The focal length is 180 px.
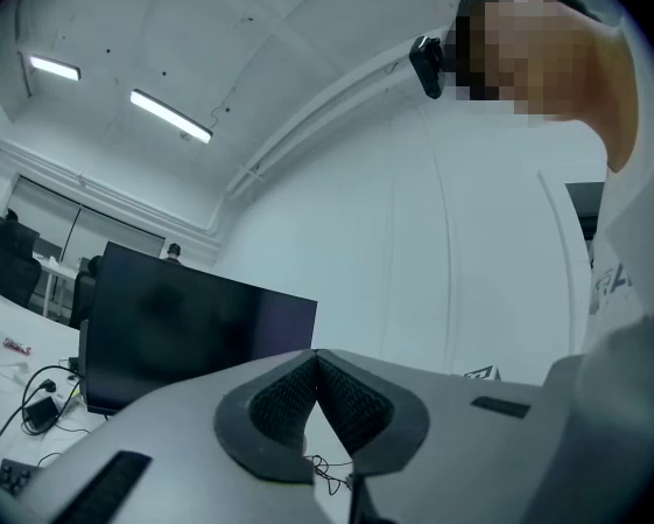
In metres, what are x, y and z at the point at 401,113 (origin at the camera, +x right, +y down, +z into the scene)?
(0.643, -1.249, 1.176)

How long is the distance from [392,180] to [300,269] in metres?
0.93

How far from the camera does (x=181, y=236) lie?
261.8 cm

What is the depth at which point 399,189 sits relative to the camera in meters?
1.00

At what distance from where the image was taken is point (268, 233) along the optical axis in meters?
1.99

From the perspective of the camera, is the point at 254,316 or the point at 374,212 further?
the point at 374,212

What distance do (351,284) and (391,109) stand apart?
1618 millimetres

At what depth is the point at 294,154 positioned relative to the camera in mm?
2261

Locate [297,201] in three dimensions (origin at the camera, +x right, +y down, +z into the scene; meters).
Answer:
(-0.303, -0.641, 1.781)

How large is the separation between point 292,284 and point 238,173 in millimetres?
1991

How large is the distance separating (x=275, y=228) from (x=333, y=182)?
2.762 feet

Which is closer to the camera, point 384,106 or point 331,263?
point 331,263

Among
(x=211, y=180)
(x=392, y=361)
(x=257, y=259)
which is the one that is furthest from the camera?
(x=211, y=180)

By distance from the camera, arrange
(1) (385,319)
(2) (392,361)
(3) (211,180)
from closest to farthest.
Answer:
(2) (392,361) < (1) (385,319) < (3) (211,180)

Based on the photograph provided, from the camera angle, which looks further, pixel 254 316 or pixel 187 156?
pixel 187 156

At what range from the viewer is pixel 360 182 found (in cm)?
124.3

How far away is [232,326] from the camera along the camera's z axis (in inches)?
15.45

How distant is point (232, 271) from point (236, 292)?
234.2 centimetres

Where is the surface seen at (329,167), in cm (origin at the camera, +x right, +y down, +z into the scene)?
(2.9, -92.3, 160.0)

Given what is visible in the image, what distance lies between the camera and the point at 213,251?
3080 millimetres

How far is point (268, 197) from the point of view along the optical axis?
7.877 ft

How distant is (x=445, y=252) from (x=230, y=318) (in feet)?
2.86

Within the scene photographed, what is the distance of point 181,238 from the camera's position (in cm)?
262.4
